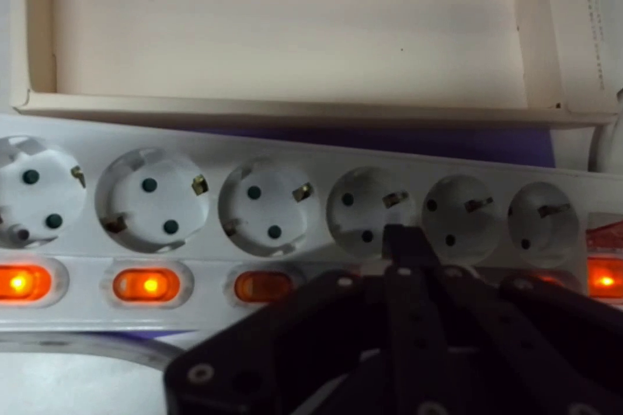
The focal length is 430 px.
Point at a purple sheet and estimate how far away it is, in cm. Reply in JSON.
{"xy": [448, 144], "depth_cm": 23.3}
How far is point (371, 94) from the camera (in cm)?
22.3
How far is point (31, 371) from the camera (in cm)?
17.3
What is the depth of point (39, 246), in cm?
14.5
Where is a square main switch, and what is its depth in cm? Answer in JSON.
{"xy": [607, 277], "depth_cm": 20.4}
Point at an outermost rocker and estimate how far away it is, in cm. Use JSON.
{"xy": [13, 282], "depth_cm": 14.2}
